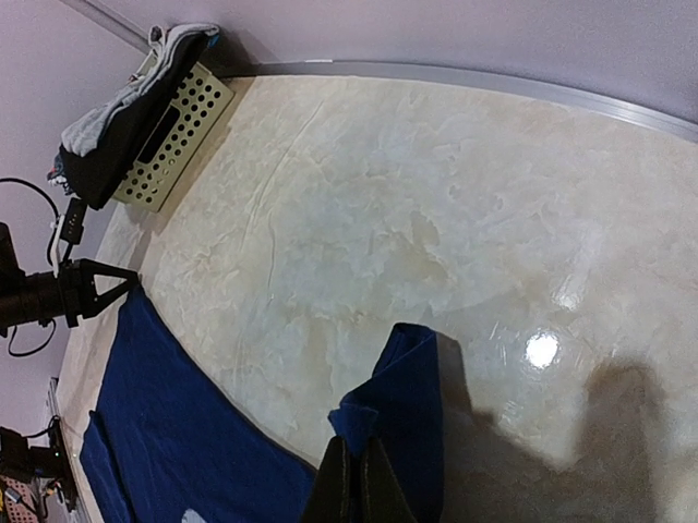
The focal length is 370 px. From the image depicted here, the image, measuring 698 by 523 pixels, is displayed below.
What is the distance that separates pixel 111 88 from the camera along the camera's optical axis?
539 mm

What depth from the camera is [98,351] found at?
1.538 ft

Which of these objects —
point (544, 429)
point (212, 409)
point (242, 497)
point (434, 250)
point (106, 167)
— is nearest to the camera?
point (544, 429)

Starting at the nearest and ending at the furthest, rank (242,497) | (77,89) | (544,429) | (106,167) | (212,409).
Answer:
(544,429) < (242,497) < (212,409) < (106,167) < (77,89)

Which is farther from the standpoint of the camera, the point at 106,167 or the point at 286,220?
the point at 106,167

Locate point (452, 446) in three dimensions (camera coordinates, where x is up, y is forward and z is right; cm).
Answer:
(-9.8, 17.5, 5.4)

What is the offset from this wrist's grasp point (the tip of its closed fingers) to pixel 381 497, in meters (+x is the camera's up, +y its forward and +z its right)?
(0.006, -0.030, 0.005)

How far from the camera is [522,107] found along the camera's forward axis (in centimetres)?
20.8

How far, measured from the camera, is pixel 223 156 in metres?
0.395

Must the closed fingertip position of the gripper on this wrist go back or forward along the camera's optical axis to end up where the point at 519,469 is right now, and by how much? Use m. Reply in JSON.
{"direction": "forward", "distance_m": 0.059}

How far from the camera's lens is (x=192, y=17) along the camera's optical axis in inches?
15.15

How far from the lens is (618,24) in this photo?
0.131 m

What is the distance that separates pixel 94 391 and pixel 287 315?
424 mm

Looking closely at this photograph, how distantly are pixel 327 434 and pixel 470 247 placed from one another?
144 mm

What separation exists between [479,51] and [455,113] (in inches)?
2.10

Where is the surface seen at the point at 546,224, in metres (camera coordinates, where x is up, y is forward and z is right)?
(0.019, 0.182, 0.106)

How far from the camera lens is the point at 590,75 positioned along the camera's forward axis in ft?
0.591

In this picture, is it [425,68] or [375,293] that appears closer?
[375,293]

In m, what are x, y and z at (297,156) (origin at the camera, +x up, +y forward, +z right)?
(0.091, 0.315, -0.047)

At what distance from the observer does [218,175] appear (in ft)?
1.265

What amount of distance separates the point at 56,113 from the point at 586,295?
0.768 meters

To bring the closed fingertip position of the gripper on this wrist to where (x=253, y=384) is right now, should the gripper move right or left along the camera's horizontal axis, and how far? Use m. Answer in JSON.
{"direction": "left", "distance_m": 0.075}

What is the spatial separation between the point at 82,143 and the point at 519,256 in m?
0.431

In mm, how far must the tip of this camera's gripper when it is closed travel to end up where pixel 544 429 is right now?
114

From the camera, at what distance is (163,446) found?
1.014 ft

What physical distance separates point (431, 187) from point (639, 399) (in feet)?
0.565

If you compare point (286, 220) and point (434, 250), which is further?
point (286, 220)
